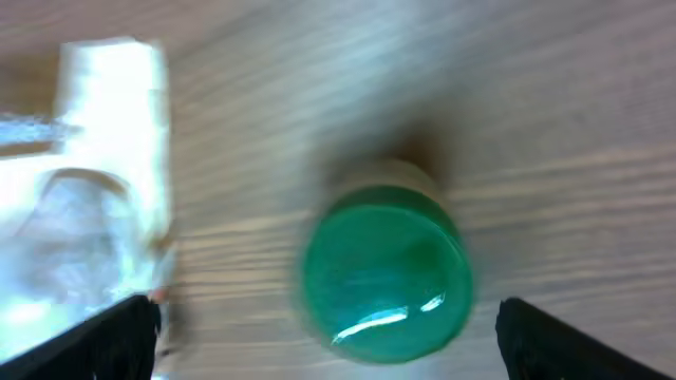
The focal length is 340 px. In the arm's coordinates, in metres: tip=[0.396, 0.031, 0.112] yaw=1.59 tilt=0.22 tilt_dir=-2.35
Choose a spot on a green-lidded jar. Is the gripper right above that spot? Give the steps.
Green-lidded jar: pixel (386, 267)
Where the gripper would land: (365, 196)
Error right in the image: about 0.014 m
Error up in the image: about 0.006 m, ignoring height (the point only appears below the landing spot because of the viewpoint)
Image right, in the arm's axes = (cos(yaw), sin(yaw)) = (cos(1.59), sin(1.59)) = (-0.019, 1.000)
Image up, in the arm's axes = (-sin(yaw), cos(yaw)) = (-1.000, -0.019)
Move = error right * image right + error up * image up = 0.014 * (-0.019, 1.000) + 0.006 * (-1.000, -0.019) = (-0.006, 0.014) m
New position = tip + move = (0.396, 0.031) + (-0.006, 0.014) = (0.390, 0.045) m
Distance to move = sqrt((-0.006)^2 + 0.014^2) = 0.015 m
Lined up (within 0.02 m)? 0.015 < 0.02, so yes
